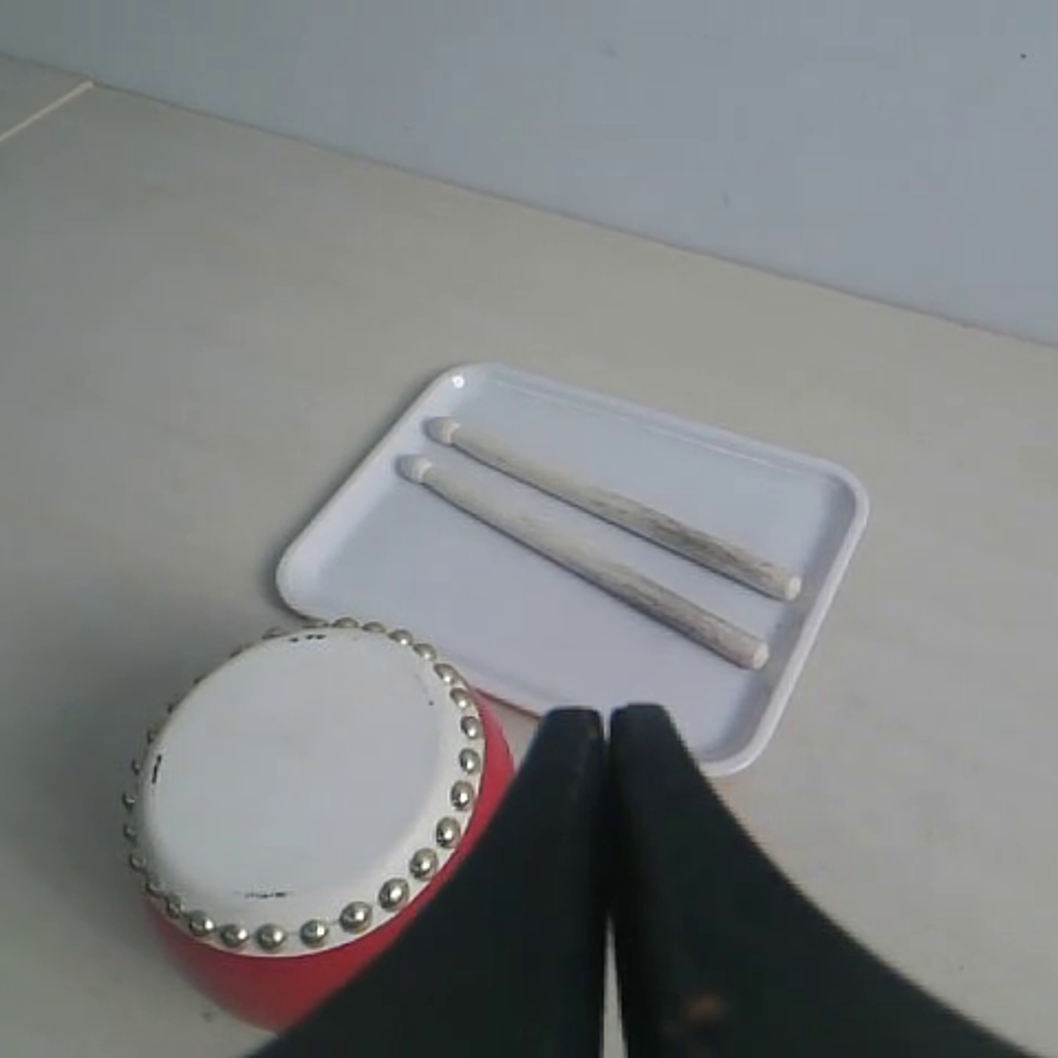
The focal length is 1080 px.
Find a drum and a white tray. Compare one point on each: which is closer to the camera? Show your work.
Drum: pixel (311, 794), depth ≈ 36.9 cm
White tray: pixel (395, 556), depth ≈ 57.1 cm
Depths: 36.9 < 57.1
Closer: drum
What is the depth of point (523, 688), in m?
0.51
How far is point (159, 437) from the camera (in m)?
0.65
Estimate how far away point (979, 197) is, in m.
0.60
